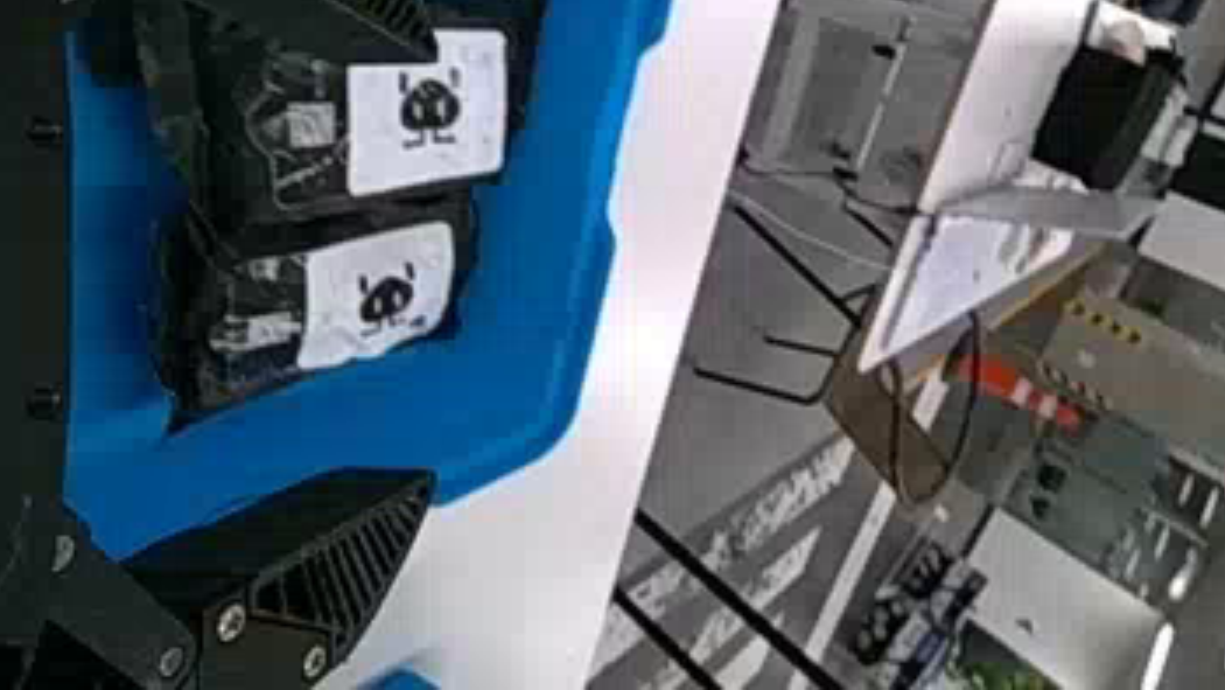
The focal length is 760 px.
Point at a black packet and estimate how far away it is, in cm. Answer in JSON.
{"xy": [295, 299], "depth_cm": 27.1}
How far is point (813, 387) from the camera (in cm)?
318.9
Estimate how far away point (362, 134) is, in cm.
25.3
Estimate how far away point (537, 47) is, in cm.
31.0
